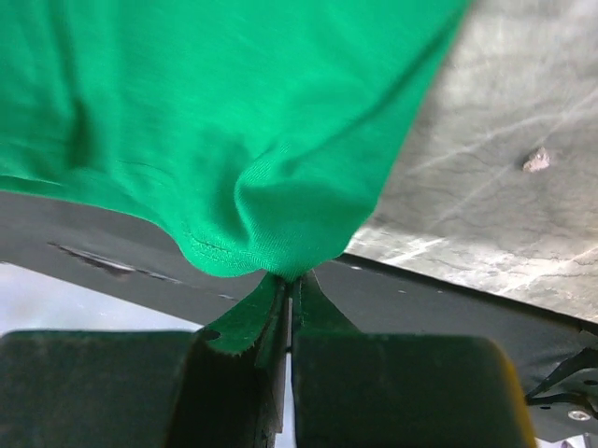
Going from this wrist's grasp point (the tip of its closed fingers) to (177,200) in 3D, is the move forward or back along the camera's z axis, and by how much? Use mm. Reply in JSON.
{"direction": "forward", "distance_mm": 21}

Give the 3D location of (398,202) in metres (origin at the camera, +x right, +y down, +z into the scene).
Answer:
(0.037, -0.008, 0.150)

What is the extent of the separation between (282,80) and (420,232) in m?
0.085

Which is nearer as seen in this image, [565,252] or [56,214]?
[565,252]

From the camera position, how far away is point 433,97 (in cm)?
11.7

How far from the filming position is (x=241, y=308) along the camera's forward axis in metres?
0.093

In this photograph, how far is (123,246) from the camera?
0.229 metres

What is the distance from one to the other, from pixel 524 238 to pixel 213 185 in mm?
128

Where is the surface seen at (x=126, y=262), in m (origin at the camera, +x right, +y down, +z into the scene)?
(-0.118, 0.027, 0.240)

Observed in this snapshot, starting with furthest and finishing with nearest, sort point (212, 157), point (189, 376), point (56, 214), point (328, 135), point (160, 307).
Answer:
point (160, 307), point (56, 214), point (212, 157), point (328, 135), point (189, 376)

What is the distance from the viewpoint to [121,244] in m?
0.228

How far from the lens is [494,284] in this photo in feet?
0.548

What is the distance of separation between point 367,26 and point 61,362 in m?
0.107

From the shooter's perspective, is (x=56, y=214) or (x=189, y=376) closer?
(x=189, y=376)

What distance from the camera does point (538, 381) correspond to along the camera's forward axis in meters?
0.207

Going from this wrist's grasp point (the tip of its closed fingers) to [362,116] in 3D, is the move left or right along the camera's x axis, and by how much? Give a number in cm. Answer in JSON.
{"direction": "right", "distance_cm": 2.4}

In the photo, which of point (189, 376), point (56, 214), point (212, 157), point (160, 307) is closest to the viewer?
point (189, 376)

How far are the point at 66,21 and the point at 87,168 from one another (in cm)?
6.5

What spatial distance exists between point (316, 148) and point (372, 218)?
0.151 feet

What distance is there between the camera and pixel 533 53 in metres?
0.100

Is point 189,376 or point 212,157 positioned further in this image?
point 212,157

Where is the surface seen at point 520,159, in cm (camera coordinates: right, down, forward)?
(7.2, -2.1, 12.2)

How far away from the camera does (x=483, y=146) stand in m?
0.123

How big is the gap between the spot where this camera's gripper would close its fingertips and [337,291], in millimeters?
60

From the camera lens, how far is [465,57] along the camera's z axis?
0.106 m

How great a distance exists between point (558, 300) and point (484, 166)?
82mm

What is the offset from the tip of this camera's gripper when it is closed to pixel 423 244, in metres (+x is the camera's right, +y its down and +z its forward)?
(0.057, -0.009, 0.013)
